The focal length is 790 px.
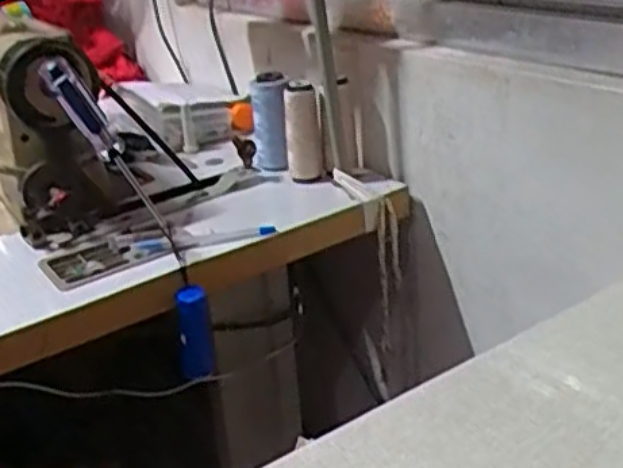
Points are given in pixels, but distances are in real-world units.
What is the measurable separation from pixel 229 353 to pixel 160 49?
2.269ft

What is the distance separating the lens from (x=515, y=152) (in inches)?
30.57

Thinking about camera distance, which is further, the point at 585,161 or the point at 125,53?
the point at 125,53

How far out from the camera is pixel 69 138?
85.7 centimetres

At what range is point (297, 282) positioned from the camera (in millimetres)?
1041

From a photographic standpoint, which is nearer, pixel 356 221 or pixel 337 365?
pixel 356 221

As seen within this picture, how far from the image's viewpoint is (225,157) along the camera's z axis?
1064 millimetres

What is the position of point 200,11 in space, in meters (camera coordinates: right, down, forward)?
(-0.189, -0.379, 1.351)

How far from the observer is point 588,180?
714 millimetres

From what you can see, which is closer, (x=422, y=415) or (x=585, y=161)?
(x=422, y=415)

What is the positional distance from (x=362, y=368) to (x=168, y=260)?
47.4cm

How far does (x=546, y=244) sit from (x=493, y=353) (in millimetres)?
212

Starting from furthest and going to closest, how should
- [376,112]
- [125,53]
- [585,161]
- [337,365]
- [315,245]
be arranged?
[125,53], [337,365], [376,112], [315,245], [585,161]

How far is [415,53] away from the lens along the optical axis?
876 mm

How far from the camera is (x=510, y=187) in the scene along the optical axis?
0.794 meters

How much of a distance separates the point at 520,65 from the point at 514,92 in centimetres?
2.6

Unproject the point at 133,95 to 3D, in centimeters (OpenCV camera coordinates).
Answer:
(-27.7, -21.5, 123.3)

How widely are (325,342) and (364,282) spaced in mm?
110

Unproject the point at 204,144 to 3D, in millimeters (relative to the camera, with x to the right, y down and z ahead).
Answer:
(-150, -126, 1111)

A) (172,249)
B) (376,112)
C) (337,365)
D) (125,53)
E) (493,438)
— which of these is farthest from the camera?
(125,53)

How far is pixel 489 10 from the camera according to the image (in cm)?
81.3

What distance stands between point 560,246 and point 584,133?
0.113 metres

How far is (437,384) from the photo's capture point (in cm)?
56.4
